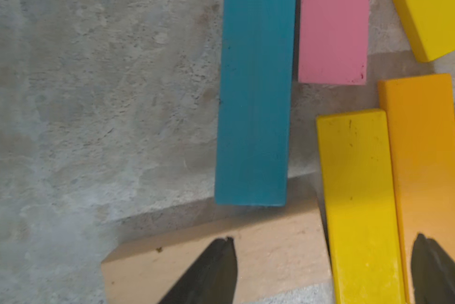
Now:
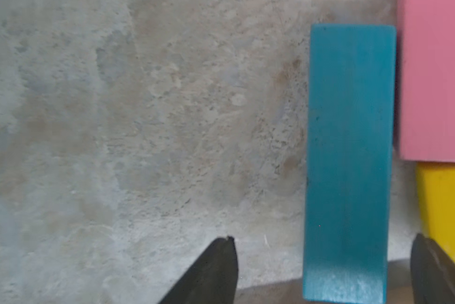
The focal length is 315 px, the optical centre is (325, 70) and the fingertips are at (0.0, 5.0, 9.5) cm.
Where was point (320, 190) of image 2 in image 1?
[230, 110]
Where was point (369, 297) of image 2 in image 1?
[271, 199]
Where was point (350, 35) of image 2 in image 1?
out of view
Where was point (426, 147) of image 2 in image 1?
[318, 72]
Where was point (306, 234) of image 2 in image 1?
[218, 148]
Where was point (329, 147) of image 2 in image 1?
[239, 72]
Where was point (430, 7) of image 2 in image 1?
out of view
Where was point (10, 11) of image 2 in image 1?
out of view
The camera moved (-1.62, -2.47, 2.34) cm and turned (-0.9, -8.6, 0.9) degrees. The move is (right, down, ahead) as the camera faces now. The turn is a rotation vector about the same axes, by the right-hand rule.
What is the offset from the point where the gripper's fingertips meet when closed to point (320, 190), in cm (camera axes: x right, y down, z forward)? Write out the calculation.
Same point in image 1: (230, 110)
Lens distortion: small
Without the rotation = (230, 110) rotated by (0.9, 8.6, -0.9) degrees = (280, 105)
Parallax in y = 105 - 190 = -85 px
Pixels from centre = 105 - 70 = 35 px
Depth = (focal length * move down - pixels from centre * move ahead) / parallax = (315 * (-2.47) - 35 * 2.34) / (-85) = (-778.05 - 81.9) / (-85) = -859.95 / (-85) = 10.1 cm
Right of the camera ~ -0.1 cm
Down from the camera ~ 3.6 cm
From the fingertips = (right, down, depth) - fingertips = (-0.1, 3.6, 10.1) - (0.0, 5.0, 9.5) = (-0.1, -1.4, 0.6) cm
Between the fingers? maybe
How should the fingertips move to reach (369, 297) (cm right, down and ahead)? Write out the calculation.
Same point in image 1: (271, 199)
Lens distortion: small
Without the rotation = (271, 199) rotated by (0.9, 8.6, -0.9) degrees = (321, 192)
Parallax in y = 192 - 297 = -105 px
Pixels from centre = 192 - 70 = 122 px
Depth = (focal length * move down - pixels from centre * move ahead) / parallax = (315 * (-2.47) - 122 * 2.34) / (-105) = (-778.05 - 285.48) / (-105) = -1063.53 / (-105) = 10.1 cm
Right of the camera ~ 1.4 cm
Down from the camera ~ 6.8 cm
From the fingertips = (right, down, depth) - fingertips = (1.4, 6.8, 10.1) - (0.0, 5.0, 9.5) = (1.4, 1.8, 0.6) cm
Between the fingers? no
